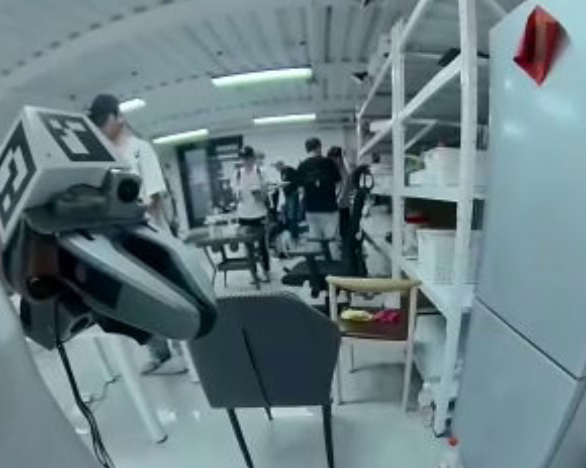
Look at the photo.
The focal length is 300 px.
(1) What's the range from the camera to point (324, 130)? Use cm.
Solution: 638.4cm.
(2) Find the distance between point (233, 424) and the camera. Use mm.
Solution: 1026mm.
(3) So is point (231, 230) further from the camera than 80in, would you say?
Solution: Yes.
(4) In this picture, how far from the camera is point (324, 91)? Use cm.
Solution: 605.0cm.
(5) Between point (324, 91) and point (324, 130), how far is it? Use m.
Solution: 0.739m.
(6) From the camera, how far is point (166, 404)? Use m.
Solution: 1.675m.
